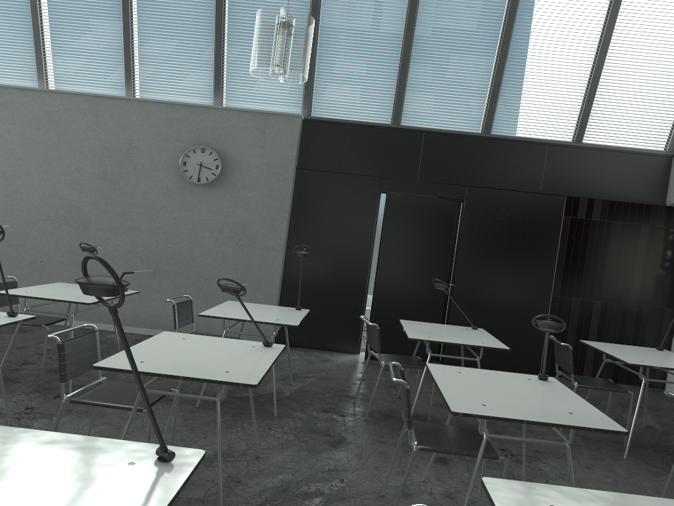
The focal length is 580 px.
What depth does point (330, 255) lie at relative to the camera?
6.46 m

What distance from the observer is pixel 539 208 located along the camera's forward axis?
636 cm

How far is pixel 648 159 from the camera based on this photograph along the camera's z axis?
6.30 m

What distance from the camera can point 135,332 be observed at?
6355 mm

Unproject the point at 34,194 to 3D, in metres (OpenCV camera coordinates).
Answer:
(-3.29, -0.63, 6.35)

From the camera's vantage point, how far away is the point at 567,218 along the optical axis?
6339mm

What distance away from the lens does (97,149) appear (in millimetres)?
6321

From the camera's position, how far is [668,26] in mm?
5878

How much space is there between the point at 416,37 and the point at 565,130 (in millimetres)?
1903

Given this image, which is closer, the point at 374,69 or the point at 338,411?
the point at 338,411

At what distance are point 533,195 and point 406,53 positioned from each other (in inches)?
80.8

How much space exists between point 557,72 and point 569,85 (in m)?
0.20

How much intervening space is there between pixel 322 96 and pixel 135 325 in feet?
10.6

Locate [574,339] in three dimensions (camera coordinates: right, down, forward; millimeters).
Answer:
(2599, 948, 6392)

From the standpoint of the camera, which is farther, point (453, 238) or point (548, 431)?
point (453, 238)

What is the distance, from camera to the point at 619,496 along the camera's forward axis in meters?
1.66

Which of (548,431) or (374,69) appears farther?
(374,69)

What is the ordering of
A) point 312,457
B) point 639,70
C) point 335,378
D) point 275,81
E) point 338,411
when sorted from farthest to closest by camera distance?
point 639,70 → point 335,378 → point 338,411 → point 275,81 → point 312,457

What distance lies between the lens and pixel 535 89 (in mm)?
6207

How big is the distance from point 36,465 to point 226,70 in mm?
5547

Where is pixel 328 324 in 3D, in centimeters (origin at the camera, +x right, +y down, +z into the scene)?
(-10, 80, 650)

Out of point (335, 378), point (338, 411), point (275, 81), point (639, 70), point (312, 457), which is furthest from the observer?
point (639, 70)

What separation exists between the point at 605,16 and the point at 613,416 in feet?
12.9
